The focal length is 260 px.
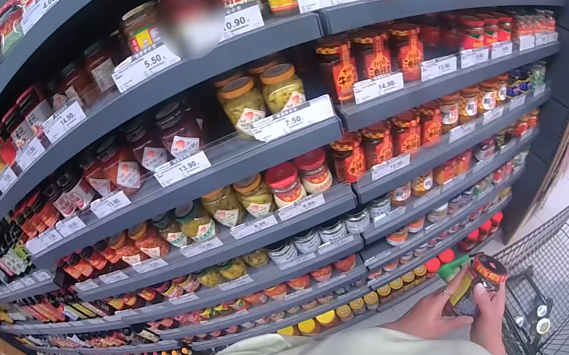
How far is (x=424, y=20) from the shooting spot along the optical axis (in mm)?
463

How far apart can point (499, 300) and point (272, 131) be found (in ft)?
1.480

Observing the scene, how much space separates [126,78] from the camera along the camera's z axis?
29.1 cm

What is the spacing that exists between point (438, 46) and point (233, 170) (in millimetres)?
564

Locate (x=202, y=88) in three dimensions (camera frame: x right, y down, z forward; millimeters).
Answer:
(-156, -160, 447)

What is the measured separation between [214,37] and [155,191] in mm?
278

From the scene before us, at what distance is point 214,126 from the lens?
0.487 m

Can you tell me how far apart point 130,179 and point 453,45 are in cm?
74.8

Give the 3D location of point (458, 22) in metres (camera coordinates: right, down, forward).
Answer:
(0.379, -0.344, 0.408)

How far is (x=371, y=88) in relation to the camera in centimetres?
40.5

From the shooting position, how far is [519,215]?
38.08 inches

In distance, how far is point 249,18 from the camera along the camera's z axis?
28.8cm

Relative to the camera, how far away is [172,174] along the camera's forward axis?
413mm

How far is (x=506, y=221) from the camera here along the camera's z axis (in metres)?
1.048

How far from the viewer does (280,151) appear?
0.491 meters

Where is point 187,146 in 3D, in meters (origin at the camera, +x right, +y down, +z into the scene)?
(-0.159, -0.049, 0.406)

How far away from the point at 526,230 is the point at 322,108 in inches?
69.58

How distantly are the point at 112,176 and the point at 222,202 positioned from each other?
232mm
